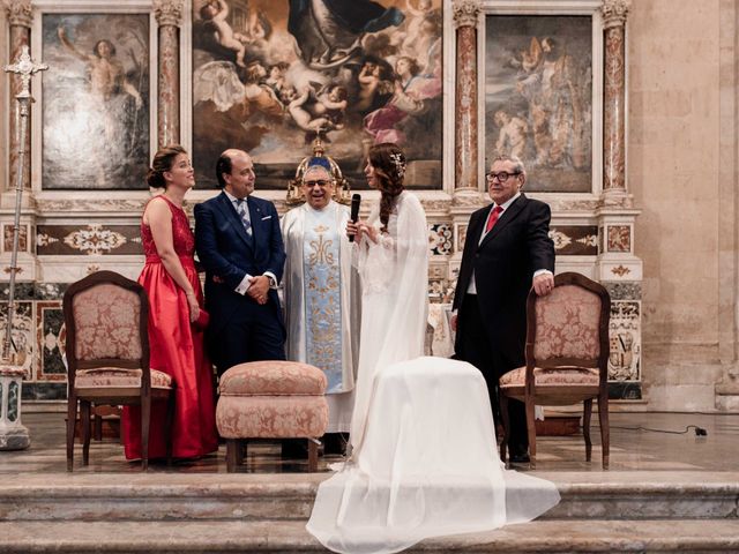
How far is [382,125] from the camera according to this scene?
10.8 m

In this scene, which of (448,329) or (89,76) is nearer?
(448,329)

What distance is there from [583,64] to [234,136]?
3.55 metres

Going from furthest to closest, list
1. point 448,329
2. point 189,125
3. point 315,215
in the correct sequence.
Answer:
1. point 189,125
2. point 448,329
3. point 315,215

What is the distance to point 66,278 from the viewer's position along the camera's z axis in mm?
10500

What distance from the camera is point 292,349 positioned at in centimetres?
664

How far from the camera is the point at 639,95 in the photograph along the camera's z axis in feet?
35.8

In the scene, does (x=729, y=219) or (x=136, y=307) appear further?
(x=729, y=219)

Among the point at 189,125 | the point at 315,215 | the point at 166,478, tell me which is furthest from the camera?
the point at 189,125

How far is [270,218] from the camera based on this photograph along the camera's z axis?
6.36 m

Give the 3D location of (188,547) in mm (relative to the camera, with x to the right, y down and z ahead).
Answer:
(-746, 1118, 4484)

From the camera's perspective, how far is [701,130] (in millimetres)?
10805

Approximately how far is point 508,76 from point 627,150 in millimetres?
1403

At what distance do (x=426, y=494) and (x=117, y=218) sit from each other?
261 inches

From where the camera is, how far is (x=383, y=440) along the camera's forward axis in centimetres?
502

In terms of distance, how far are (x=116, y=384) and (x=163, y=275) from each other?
72 cm

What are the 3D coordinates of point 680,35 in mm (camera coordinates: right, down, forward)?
(3119, -2425, 10883)

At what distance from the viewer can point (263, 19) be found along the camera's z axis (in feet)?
35.4

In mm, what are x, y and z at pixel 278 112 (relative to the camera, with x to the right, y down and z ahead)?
(-899, -1633, 10773)

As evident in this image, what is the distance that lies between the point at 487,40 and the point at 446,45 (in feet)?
1.41

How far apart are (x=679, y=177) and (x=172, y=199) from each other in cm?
623

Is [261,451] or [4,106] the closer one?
[261,451]

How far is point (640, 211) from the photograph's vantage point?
10.5 metres
